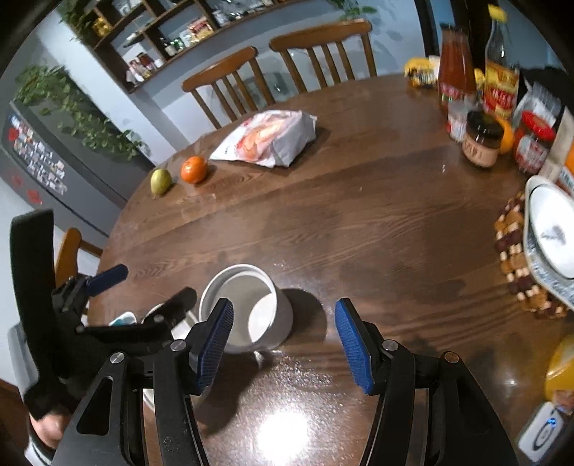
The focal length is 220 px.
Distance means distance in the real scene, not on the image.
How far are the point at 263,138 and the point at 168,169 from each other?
39.3cm

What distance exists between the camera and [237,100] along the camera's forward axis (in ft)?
3.097

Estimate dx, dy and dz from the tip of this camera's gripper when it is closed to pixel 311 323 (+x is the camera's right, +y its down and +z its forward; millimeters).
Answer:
(26, 42, 84)

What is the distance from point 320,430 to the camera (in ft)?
0.510

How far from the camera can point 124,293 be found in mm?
368

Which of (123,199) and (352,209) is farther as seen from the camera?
(123,199)

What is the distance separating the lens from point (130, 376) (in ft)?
0.200

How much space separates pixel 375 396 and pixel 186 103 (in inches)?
61.30

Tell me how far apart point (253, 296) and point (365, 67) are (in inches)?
54.44

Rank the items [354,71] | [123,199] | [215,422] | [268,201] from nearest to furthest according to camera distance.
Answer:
[215,422], [268,201], [354,71], [123,199]

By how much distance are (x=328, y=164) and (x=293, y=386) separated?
291mm

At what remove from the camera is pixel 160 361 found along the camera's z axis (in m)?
0.066

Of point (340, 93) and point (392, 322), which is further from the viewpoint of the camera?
point (340, 93)

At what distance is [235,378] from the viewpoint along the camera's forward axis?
0.212m

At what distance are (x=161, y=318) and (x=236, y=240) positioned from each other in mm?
193

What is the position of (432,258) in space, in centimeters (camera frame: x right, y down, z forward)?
(15.2, 1.3, 19.2)

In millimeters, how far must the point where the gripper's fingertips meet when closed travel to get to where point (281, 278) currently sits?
121

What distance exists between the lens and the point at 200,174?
1.310 ft

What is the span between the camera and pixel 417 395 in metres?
0.139

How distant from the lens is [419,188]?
0.232 m

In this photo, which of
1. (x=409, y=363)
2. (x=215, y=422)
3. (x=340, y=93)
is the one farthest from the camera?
(x=340, y=93)

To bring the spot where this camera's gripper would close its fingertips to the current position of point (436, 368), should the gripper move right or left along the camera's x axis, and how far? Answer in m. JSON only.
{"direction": "right", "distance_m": 0.060}

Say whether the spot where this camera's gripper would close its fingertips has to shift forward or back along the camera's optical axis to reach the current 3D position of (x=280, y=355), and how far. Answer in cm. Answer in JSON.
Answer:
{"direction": "forward", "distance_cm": 7.9}

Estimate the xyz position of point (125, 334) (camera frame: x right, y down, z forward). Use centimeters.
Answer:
(-9.4, 5.2, 9.8)

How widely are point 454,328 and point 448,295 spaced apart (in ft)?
0.113

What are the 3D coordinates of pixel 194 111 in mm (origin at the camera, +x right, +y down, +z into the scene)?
(-580, -861, 1146)

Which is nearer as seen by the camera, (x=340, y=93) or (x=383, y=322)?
(x=383, y=322)
